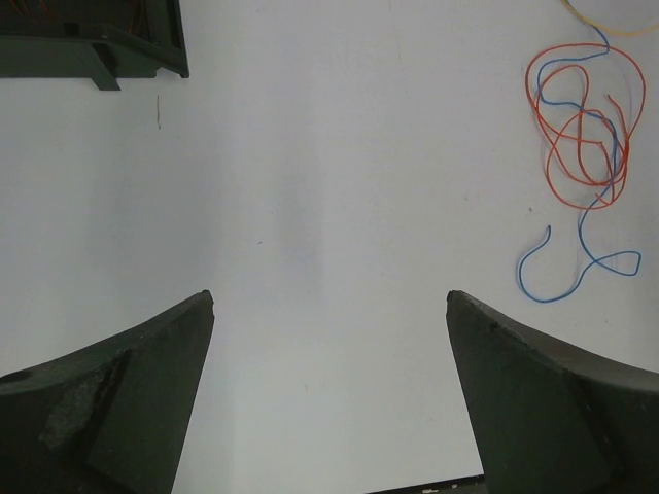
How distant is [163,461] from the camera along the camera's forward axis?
0.106 m

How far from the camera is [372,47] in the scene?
1.132ft

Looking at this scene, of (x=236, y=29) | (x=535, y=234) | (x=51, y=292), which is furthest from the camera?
(x=535, y=234)

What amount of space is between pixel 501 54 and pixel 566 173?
133 mm

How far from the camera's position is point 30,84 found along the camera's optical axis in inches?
11.11

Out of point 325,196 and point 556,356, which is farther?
point 325,196

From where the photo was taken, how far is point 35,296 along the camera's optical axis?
0.927 ft

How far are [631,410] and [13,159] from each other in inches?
14.10

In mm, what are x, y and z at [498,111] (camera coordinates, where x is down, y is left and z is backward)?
(-131, -156, -377)

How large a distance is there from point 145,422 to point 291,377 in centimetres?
24.1

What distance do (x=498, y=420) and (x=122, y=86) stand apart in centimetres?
32.4

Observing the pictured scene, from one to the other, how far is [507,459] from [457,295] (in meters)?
0.053

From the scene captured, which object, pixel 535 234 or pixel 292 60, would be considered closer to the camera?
pixel 292 60

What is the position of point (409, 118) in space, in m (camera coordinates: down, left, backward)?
(-0.116, -0.067, -0.354)

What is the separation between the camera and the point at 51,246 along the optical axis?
0.285m

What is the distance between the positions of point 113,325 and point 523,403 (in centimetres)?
29.1

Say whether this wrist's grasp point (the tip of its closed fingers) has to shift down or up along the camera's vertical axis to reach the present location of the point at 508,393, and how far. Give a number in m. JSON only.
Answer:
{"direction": "down", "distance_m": 0.018}

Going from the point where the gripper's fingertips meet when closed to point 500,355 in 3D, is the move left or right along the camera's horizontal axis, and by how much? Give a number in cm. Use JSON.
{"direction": "right", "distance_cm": 4.5}

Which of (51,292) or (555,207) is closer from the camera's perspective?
(51,292)

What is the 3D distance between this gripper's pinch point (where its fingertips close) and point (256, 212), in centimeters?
18.8

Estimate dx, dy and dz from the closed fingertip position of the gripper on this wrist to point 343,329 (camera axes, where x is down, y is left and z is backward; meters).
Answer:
(0.049, -0.011, -0.190)

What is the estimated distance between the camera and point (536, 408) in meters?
0.084

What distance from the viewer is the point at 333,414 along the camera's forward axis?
33.7cm

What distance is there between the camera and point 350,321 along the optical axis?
34.1 centimetres

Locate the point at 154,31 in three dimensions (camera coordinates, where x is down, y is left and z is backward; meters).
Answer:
(-0.146, 0.119, -0.266)

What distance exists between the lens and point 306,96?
1.086ft

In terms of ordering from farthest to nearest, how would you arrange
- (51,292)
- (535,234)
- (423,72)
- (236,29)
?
1. (535,234)
2. (423,72)
3. (236,29)
4. (51,292)
